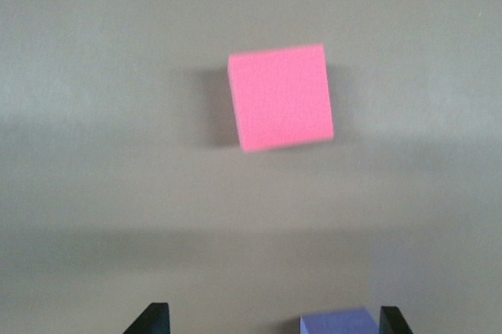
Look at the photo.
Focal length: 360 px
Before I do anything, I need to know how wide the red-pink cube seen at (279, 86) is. 61 mm
